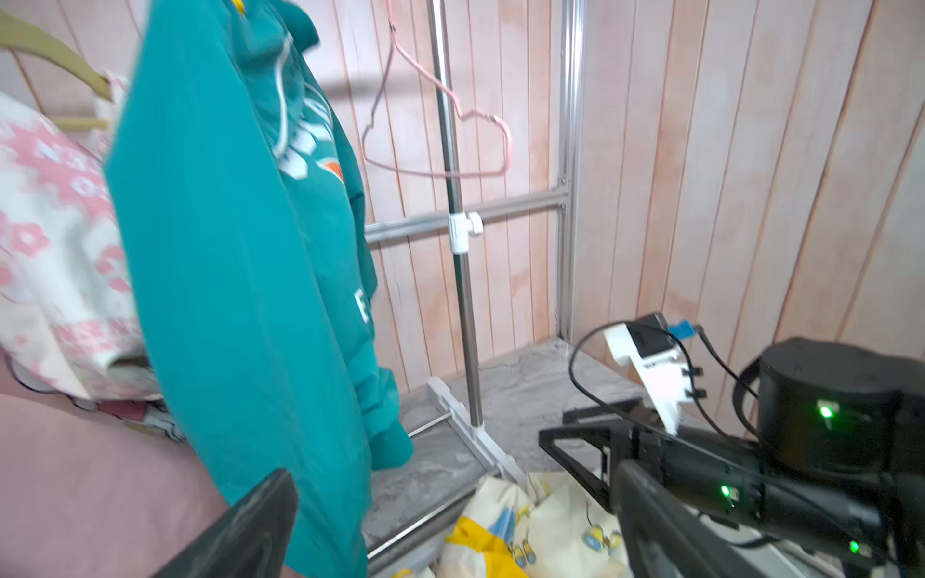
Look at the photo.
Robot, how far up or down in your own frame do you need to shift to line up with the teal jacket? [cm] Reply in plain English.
In the wrist view, the vertical jog that puts the tool tip in line with the teal jacket is 6.7 centimeters up.
